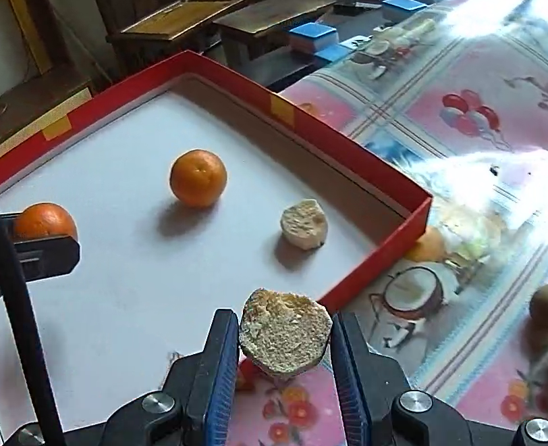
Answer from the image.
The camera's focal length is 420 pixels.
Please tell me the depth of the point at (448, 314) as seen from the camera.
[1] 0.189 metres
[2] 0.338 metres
1

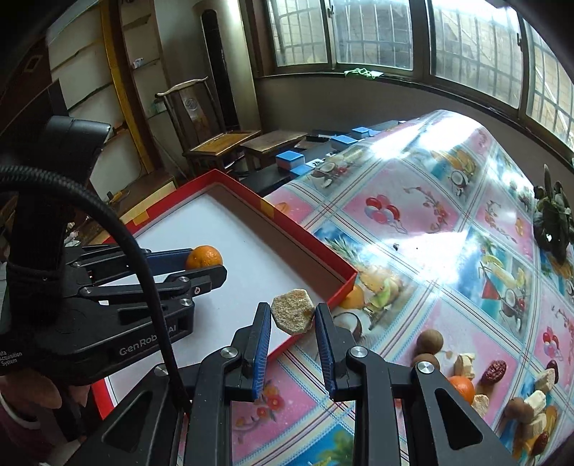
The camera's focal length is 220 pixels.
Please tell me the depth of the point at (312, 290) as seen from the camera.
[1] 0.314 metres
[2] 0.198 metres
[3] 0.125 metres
2

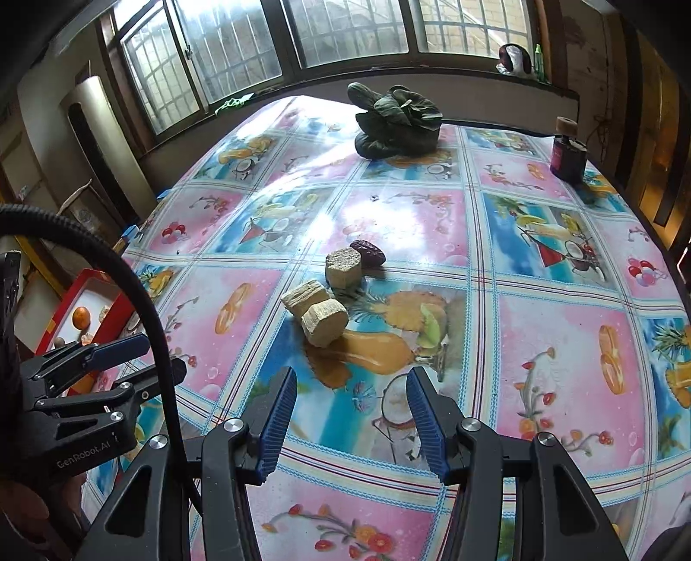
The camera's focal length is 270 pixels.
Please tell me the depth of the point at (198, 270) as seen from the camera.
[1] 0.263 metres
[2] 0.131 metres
1

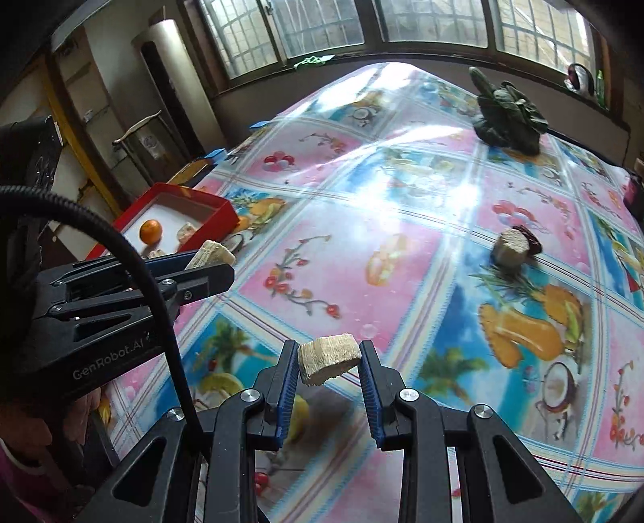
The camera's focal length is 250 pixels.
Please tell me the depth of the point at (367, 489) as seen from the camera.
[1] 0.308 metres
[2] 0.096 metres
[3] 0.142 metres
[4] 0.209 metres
2

